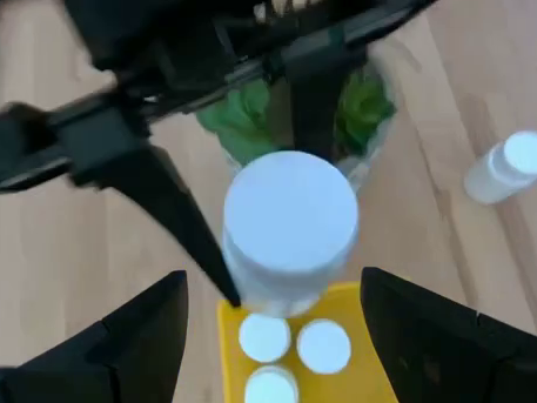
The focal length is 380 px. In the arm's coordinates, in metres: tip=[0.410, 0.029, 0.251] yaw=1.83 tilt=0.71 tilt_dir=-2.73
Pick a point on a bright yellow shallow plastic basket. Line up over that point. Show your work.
Bright yellow shallow plastic basket: pixel (347, 396)
Spot straight below the gripper: (271, 282)
Gap right in the image ≈ 0.048 m
Gap up in the image ≈ -0.054 m
Image right, in the arm's axes = (cos(yaw), sin(yaw)) = (cos(1.83), sin(1.83)) = (-0.256, 0.967)
Image up, in the arm's axes = (-sin(yaw), cos(yaw)) = (-0.967, -0.256)
Move = gap right × image right + gap up × image up = 0.048 × (-0.256, 0.967) + (-0.054) × (-0.967, -0.256) = (0.040, 0.060) m
Goal = tip + move = (0.410, 0.029) + (0.040, 0.060) = (0.450, 0.089) m
Length of the move = √(0.040² + 0.060²) = 0.072 m
Lined up before the move (within 0.02 m)? 0.072 ≥ 0.02, so no
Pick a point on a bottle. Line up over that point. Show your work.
Bottle: pixel (519, 159)
Spot straight below the gripper: (271, 282)
Gap right in the image ≈ 0.187 m
Gap up in the image ≈ 0.121 m
Image right, in the arm's axes = (cos(yaw), sin(yaw)) = (cos(1.83), sin(1.83)) = (-0.256, 0.967)
Image up, in the arm's axes = (-sin(yaw), cos(yaw)) = (-0.967, -0.256)
Move = gap right × image right + gap up × image up = 0.187 × (-0.256, 0.967) + 0.121 × (-0.967, -0.256) = (-0.165, 0.150) m
Goal = tip + move = (0.410, 0.029) + (-0.165, 0.150) = (0.245, 0.179) m
Length of the move = √((-0.165)² + 0.150²) = 0.223 m
Lined up before the move (within 0.02 m)? 0.223 ≥ 0.02, so no
